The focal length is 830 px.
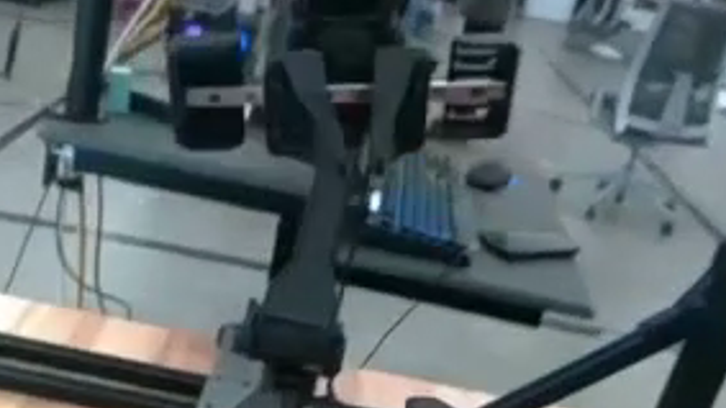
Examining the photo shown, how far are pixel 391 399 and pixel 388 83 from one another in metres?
0.574

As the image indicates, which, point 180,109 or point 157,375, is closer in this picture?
point 180,109

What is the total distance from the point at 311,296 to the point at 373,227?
535mm

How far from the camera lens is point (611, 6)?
5103mm

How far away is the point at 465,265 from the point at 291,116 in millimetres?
790

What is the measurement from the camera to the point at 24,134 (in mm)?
3927

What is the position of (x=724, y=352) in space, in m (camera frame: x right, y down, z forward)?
(0.318, 0.134, 0.765)

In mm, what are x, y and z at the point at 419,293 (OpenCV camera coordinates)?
(73, 123, 1139)

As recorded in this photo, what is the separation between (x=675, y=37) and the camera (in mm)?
4207

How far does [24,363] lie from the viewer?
0.829 metres

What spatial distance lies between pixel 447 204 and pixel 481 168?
10.46 inches

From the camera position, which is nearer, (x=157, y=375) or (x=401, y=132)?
(x=401, y=132)

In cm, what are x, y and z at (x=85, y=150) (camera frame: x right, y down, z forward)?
(-38.0, -7.4, 111.3)

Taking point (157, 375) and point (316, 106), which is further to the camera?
point (157, 375)

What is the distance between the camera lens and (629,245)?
403.6 centimetres

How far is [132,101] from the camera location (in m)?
1.251

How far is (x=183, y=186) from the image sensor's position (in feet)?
3.663

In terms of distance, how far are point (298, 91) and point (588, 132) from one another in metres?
4.687

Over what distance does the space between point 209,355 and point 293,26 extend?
585mm

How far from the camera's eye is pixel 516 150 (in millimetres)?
1772

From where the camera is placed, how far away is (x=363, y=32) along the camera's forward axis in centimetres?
43.1
